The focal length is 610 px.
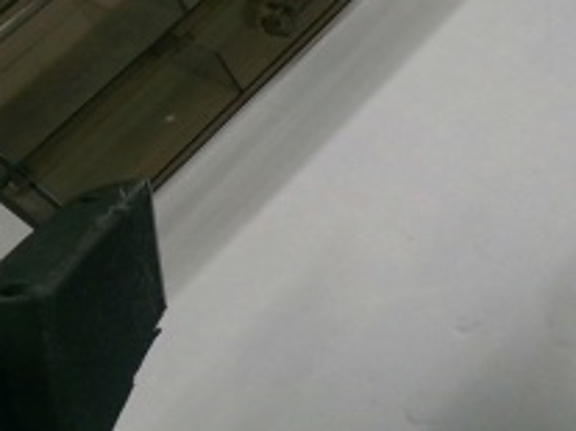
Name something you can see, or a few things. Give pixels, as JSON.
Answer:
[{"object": "smoky clear drawer box", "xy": [129, 48]}]

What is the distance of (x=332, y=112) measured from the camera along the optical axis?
20.1cm

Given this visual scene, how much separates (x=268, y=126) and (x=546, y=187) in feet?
0.321

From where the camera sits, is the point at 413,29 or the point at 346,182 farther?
the point at 413,29

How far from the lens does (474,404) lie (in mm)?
124

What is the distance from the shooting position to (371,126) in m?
0.189

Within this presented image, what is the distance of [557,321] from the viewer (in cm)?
12.7

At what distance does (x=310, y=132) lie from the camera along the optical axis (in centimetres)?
20.0

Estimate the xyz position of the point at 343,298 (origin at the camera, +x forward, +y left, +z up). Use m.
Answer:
(0.155, -0.015, -0.022)

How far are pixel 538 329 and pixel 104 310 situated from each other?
91 mm

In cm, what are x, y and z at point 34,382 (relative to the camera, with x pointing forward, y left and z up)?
(7.3, 3.0, -2.0)

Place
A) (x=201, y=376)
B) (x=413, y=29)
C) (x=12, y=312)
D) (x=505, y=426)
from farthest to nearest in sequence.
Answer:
(x=413, y=29)
(x=201, y=376)
(x=505, y=426)
(x=12, y=312)

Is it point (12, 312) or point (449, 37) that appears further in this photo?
point (449, 37)

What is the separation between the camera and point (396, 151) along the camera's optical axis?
0.178 m

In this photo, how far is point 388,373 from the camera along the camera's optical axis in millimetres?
137

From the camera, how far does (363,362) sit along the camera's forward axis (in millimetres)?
141

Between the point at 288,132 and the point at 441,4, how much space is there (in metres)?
0.071

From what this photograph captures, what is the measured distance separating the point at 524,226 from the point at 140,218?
3.65 inches
